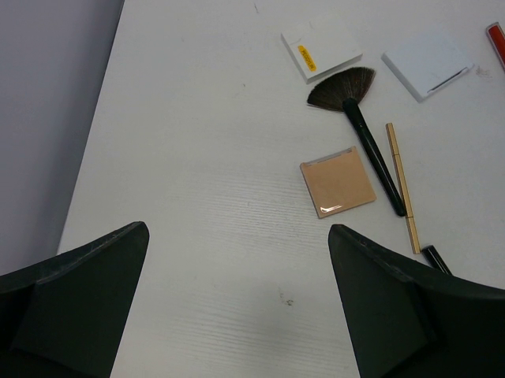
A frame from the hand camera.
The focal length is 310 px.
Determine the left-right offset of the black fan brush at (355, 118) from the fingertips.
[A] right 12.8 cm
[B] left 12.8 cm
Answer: A
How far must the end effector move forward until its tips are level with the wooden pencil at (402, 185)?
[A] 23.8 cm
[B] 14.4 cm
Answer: B
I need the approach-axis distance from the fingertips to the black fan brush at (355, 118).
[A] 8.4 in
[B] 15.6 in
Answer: A
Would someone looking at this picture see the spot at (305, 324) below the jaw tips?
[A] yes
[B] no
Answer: A
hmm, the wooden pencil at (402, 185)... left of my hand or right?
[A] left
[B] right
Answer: B
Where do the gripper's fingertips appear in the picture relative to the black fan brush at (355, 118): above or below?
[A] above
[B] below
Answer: B
